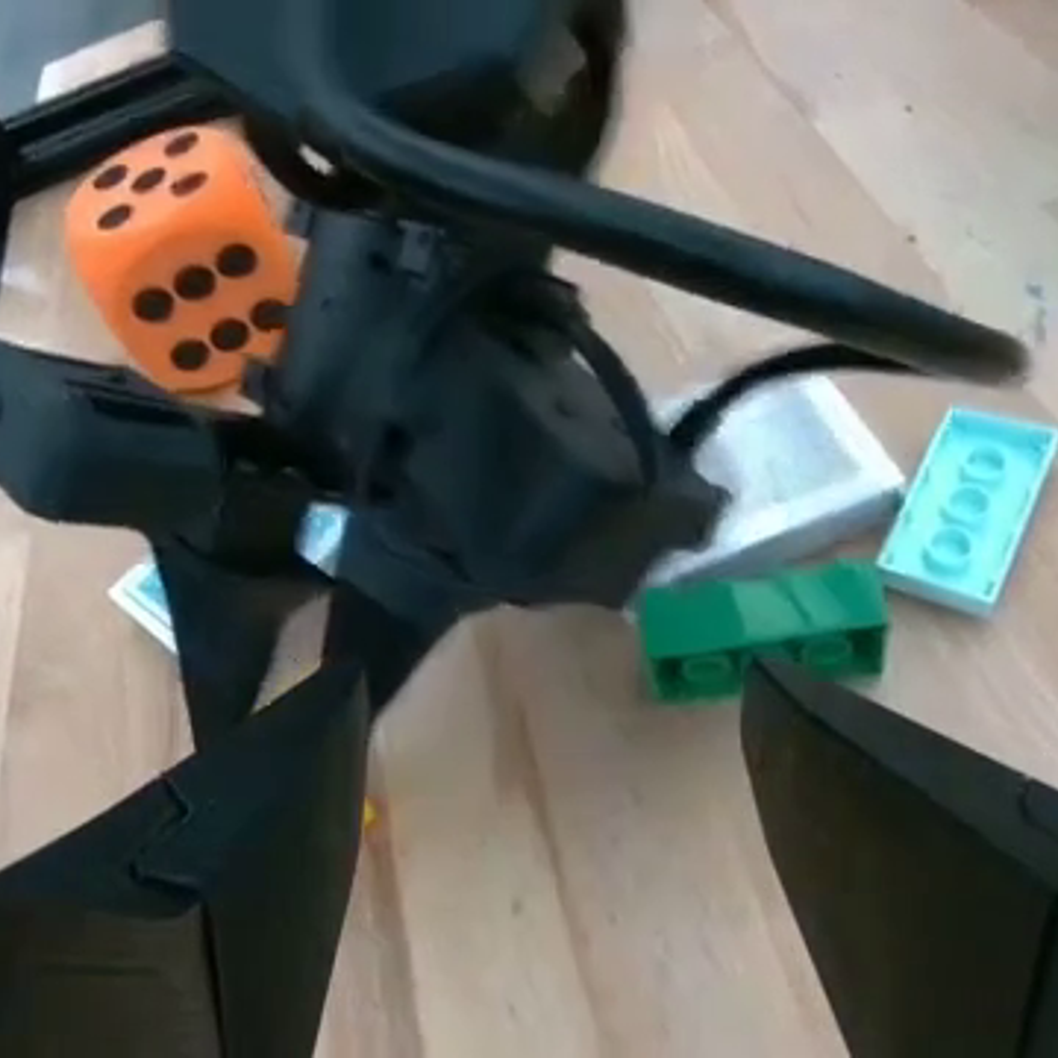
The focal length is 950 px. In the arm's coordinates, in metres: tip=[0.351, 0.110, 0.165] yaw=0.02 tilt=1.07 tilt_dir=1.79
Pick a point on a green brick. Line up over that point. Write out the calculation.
Green brick: pixel (806, 615)
Going straight down, the gripper lands at: (733, 1007)
Error right in the picture ≈ 0.038 m
Error up in the picture ≈ 0.085 m
Picture right, in the arm's axes = (cos(yaw), sin(yaw)) = (cos(0.02), sin(0.02)) = (1.000, 0.020)
Picture up, in the arm's axes = (-sin(yaw), cos(yaw)) = (-0.020, 1.000)
Move = error right × picture right + error up × picture up = 0.038 × (1.000, 0.020) + 0.085 × (-0.020, 1.000) = (0.036, 0.086) m
New position = tip + move = (0.351, 0.110) + (0.036, 0.086) = (0.387, 0.196) m
Length of the move = √(0.036² + 0.086²) = 0.093 m
Lined up already (within 0.02 m)? 0.093 ≥ 0.02, so no
